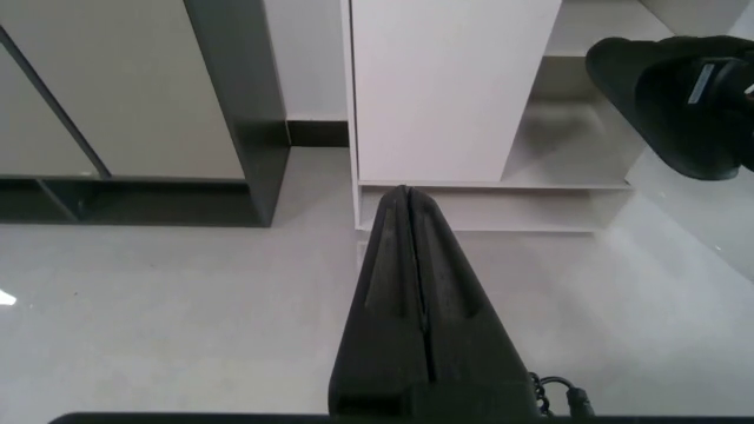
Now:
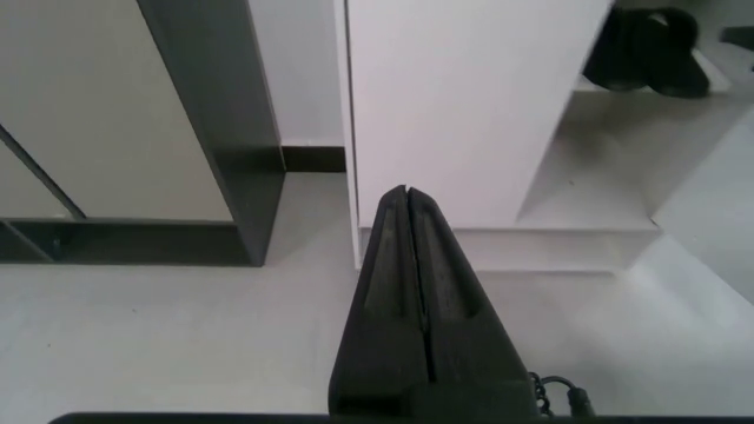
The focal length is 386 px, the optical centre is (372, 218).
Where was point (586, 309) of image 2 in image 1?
[567, 265]
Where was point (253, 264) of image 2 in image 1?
[263, 225]
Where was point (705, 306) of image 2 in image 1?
[676, 263]
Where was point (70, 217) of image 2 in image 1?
[96, 175]
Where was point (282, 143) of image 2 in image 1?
[287, 117]
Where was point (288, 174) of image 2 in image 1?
[292, 148]
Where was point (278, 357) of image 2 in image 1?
[285, 304]
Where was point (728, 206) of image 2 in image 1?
hidden
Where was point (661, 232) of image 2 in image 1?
[634, 191]
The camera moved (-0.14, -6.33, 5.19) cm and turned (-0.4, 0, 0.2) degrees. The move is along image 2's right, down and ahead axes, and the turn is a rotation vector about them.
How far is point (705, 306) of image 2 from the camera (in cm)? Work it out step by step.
In image 1: (676, 263)
Lens distortion: too large to triangulate
Depth ≈ 55.4 cm
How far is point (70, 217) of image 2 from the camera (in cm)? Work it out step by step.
In image 1: (96, 175)
Lens distortion: small
Corrected for the turn = (96, 175) rotated by (0.4, 0, -0.2) degrees = (96, 173)
Parallax in y = 173 - 217 = -44 px
Pixels from centre = 173 - 218 = -45 px
Depth = (focal length × move down - pixels from centre × move ahead) / parallax = (386 × (-6.33) - (-45) × 5.19) / (-44) = (-2443.38 - (-233.55)) / (-44) = -2209.83 / (-44) = 50.2 cm
